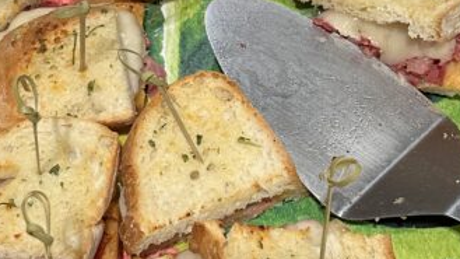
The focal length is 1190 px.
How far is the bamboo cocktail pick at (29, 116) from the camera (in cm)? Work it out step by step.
Edge pixels: (23, 73), (38, 175)
True size ≈ 4.2 cm
Size in the image = √((38 - 23)² + (175 - 73)²) = 103 px
Distance = focal length × true size / size in the image = 1190 × 4.2 / 103 = 48.5 cm
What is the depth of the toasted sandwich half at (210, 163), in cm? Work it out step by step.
Edge pixels: (122, 238), (295, 171)
True size ≈ 7.7 cm
Size in the image = √((295 - 122)² + (238 - 171)²) = 186 px
Distance = focal length × true size / size in the image = 1190 × 7.7 / 186 = 49.3 cm
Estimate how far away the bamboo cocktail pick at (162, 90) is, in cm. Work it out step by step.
Edge pixels: (146, 56), (192, 157)
True size ≈ 4.6 cm
Size in the image = √((192 - 146)² + (157 - 56)²) = 111 px
Distance = focal length × true size / size in the image = 1190 × 4.6 / 111 = 49.3 cm
